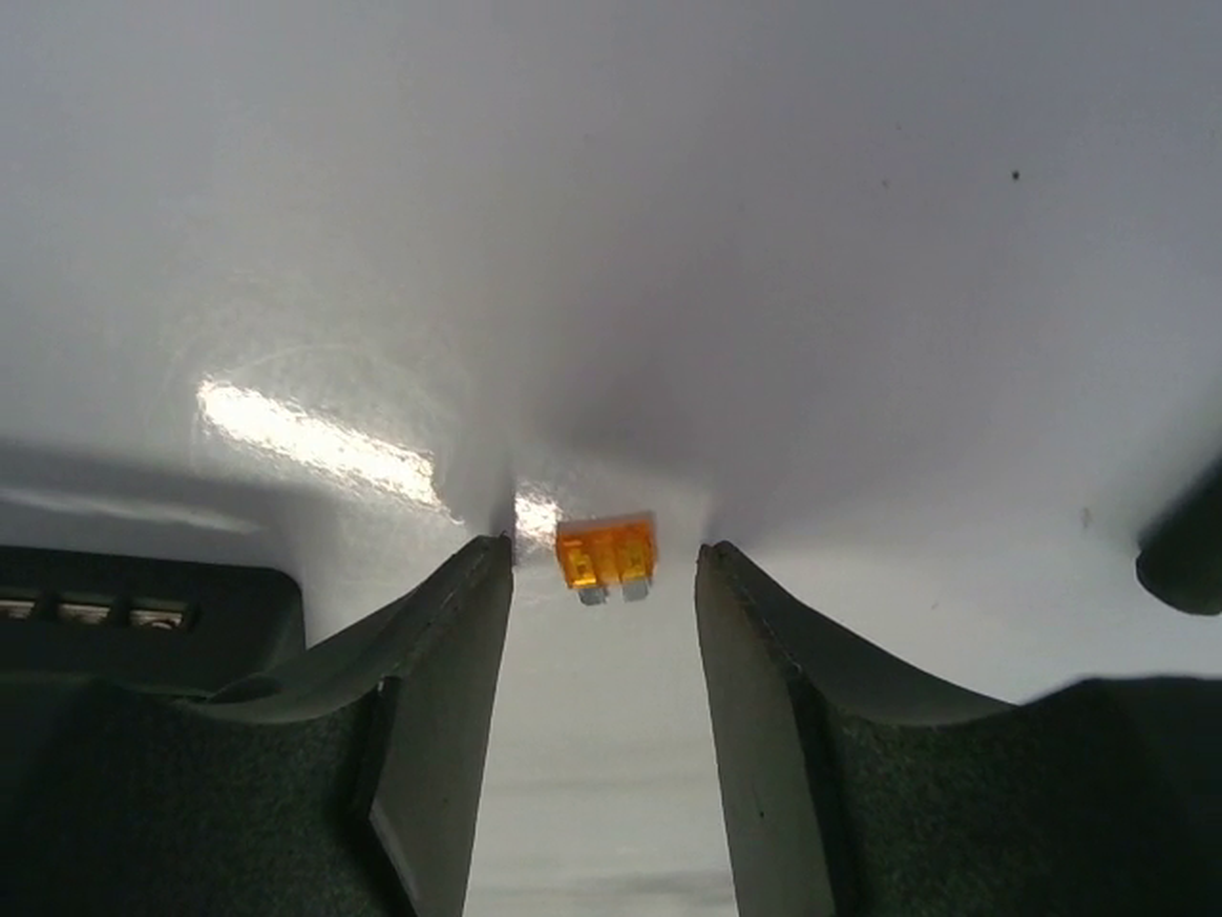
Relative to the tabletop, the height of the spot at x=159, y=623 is 1.9 centimeters.
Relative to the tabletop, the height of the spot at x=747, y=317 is 0.0 centimeters.
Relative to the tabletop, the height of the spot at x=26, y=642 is 2.6 centimeters.
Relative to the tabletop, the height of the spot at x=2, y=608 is 1.8 centimeters.
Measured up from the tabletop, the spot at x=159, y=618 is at 1.7 centimeters.
